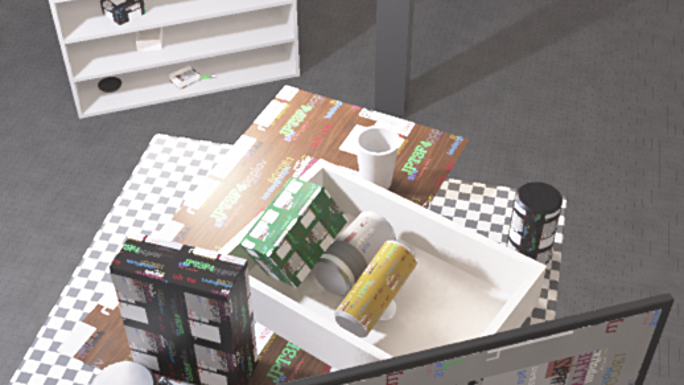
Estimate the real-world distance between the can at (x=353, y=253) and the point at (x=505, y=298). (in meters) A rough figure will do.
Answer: 0.2
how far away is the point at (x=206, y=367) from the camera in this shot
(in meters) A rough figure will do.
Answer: 1.2
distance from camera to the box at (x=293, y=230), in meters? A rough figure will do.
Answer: 1.3
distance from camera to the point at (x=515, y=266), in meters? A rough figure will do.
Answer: 1.3
